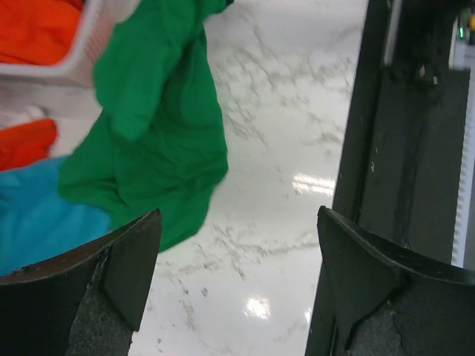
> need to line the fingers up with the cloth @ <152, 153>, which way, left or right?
Left.
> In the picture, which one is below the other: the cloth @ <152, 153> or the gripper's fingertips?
The gripper's fingertips.
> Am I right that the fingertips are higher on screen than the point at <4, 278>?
Yes.
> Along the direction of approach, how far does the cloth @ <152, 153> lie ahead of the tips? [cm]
19.6 cm.
